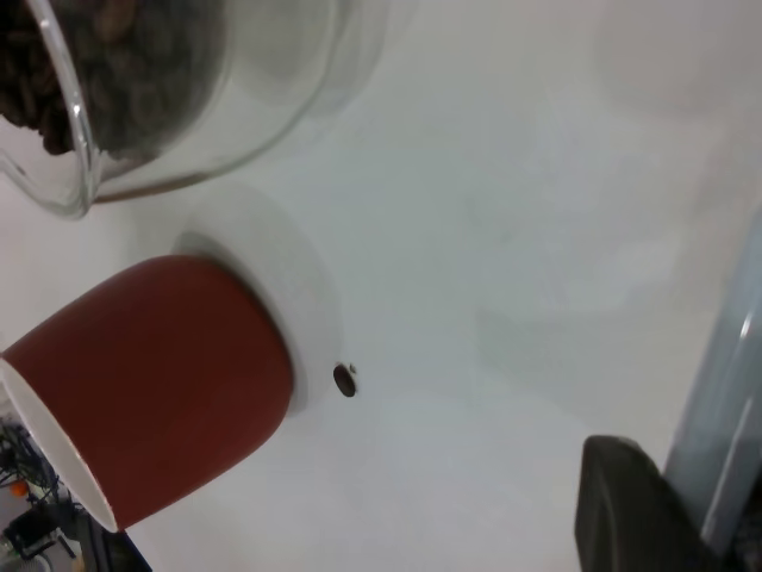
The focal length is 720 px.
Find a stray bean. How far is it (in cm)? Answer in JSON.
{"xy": [345, 380], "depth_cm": 28.2}
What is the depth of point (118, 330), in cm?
26.9
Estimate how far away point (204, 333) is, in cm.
27.8
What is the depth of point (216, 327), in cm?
28.1
